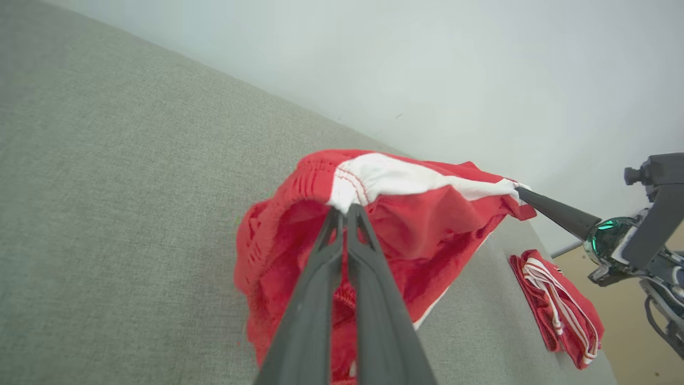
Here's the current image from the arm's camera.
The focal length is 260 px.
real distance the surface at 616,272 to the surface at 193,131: 41.5 centimeters
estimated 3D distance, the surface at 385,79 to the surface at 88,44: 44.4 centimeters
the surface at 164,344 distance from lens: 14.4 centimeters
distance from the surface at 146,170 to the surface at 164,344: 12.3 centimeters
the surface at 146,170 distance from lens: 19.4 centimeters
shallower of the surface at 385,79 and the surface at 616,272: the surface at 616,272
